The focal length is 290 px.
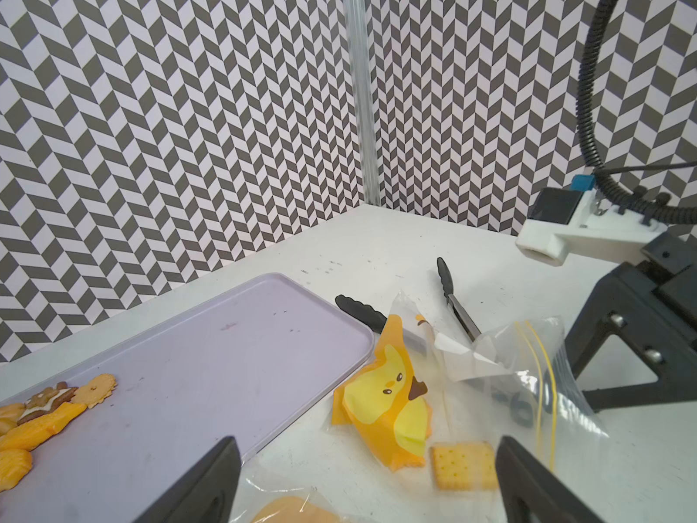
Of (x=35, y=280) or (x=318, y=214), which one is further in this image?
(x=318, y=214)

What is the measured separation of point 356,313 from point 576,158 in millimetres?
435

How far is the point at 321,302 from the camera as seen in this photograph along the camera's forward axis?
41.5cm

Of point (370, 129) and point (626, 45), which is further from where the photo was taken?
point (370, 129)

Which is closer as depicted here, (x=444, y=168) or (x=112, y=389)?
(x=112, y=389)

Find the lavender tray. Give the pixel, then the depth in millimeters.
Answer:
(226, 353), 356 millimeters

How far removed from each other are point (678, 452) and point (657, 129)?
1.323ft

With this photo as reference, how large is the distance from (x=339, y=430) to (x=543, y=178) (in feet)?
1.740

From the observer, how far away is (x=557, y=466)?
21.0 cm

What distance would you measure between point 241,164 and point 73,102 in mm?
250

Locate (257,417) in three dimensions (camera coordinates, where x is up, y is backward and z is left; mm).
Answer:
(-142, -275, 87)

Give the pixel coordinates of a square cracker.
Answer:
[463,463]

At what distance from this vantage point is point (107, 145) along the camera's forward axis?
46.6 cm

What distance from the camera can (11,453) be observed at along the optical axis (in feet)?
0.864

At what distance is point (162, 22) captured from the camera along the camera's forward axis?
0.478 meters

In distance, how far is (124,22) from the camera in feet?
1.474

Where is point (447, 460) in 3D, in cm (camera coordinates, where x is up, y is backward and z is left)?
(-14.5, -22.0, -7.7)

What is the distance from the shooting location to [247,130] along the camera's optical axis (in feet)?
1.971

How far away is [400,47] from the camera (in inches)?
25.40
